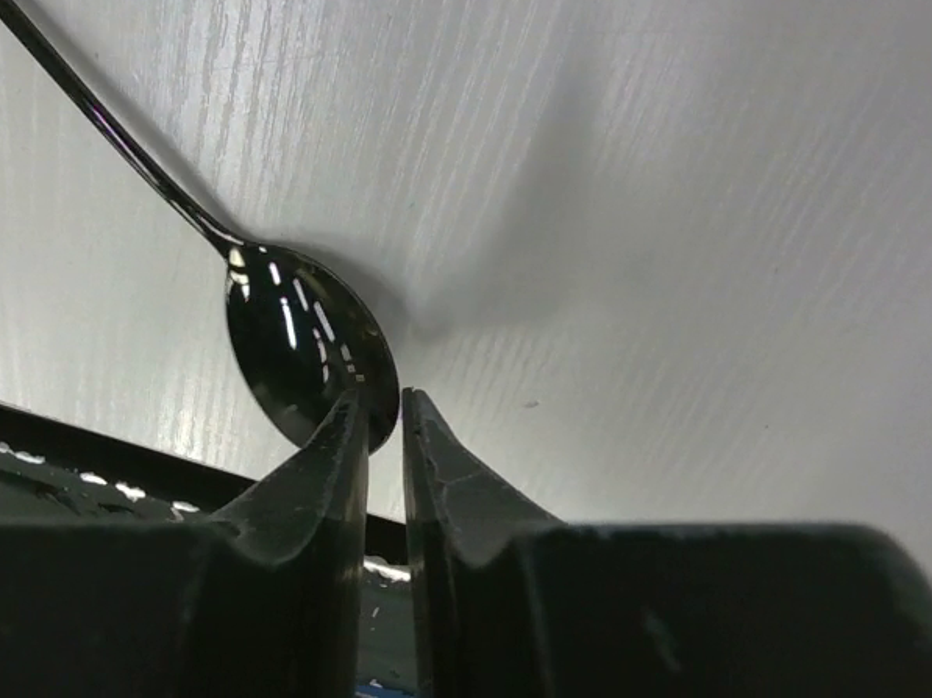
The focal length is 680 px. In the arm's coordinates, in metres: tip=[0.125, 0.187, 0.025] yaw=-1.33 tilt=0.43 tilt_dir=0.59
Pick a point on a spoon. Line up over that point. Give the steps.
Spoon: at (303, 330)
Spot straight below the gripper: (393, 366)
Gap right in the picture ≈ -0.020 m
Gap up in the picture ≈ 0.009 m
Picture right, in the arm's axes = (cos(yaw), sin(yaw)) = (cos(-1.33), sin(-1.33)) = (0.238, -0.971)
Picture up, in the arm's axes = (-sin(yaw), cos(yaw)) = (0.971, 0.238)
Move = gap right * picture right + gap up * picture up = -0.020 * (0.238, -0.971) + 0.009 * (0.971, 0.238) = (0.004, 0.022) m
New position = tip + move = (0.125, 0.187) + (0.004, 0.022) = (0.129, 0.209) m
Distance to move = sqrt(0.004^2 + 0.022^2) = 0.022 m
Lined up before the move (within 0.02 m)? 0.022 >= 0.02, so no
